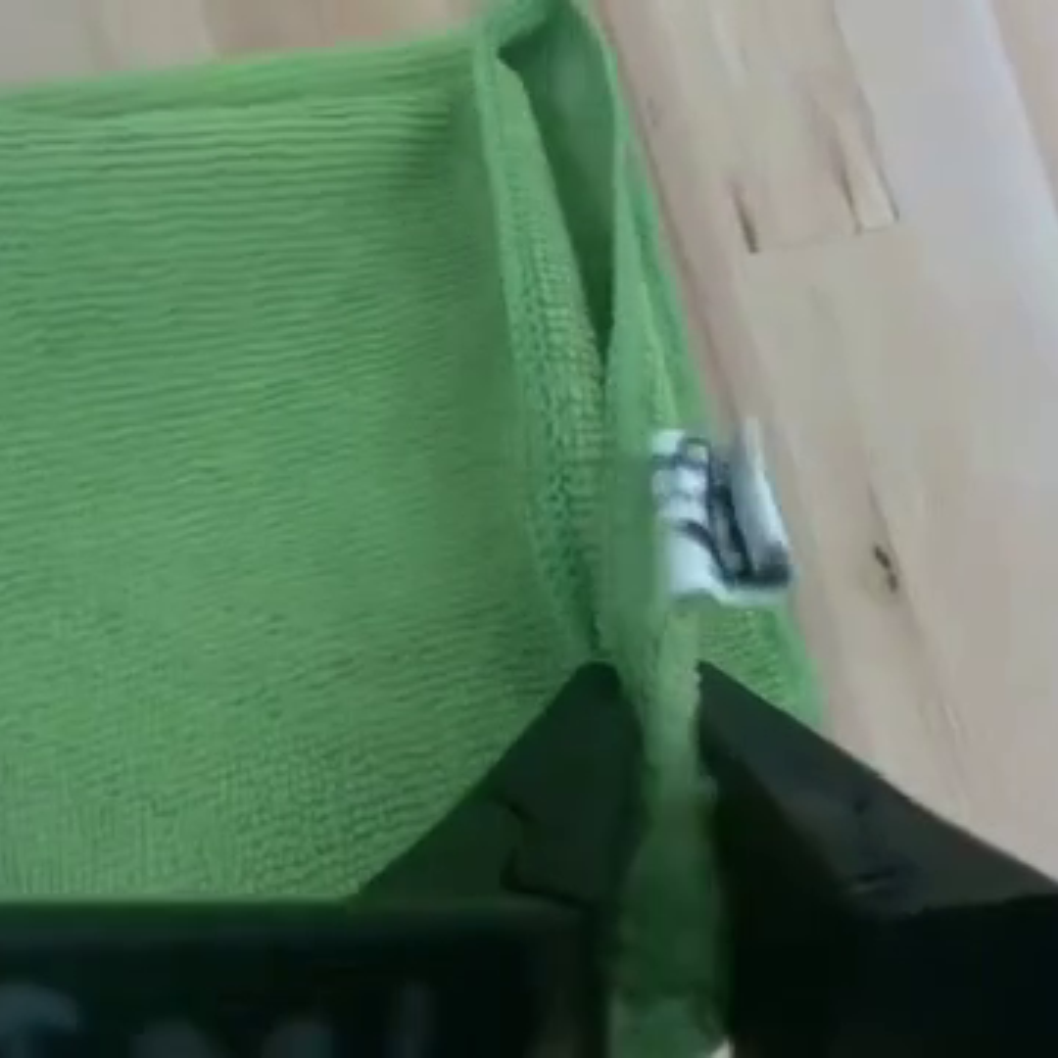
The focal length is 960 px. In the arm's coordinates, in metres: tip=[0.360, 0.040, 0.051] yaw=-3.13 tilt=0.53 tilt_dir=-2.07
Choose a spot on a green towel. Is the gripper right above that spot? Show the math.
Green towel: at (145, 380)
Spot straight below the gripper: (497, 667)
Offset right in the image ≈ -0.061 m
Offset up in the image ≈ 0.046 m
Image right, in the arm's axes = (cos(yaw), sin(yaw)) = (cos(-3.13), sin(-3.13)) = (-1.000, -0.012)
Image up, in the arm's axes = (-sin(yaw), cos(yaw)) = (0.012, -1.000)
Move = offset right × image right + offset up × image up = -0.061 × (-1.000, -0.012) + 0.046 × (0.012, -1.000) = (0.062, -0.045) m
Target = tip + move = (0.360, 0.040) + (0.062, -0.045) = (0.422, -0.005) m
Length of the move = √(0.062² + (-0.045)²) = 0.077 m
Lined up (within 0.02 m)? 0.077 ≥ 0.02, so no
